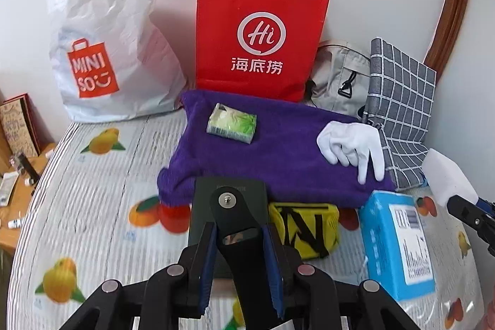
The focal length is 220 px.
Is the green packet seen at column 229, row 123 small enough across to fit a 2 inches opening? no
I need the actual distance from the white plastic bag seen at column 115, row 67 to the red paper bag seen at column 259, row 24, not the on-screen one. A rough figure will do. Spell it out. ten inches
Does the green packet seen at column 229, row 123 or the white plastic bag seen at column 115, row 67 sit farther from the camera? the green packet
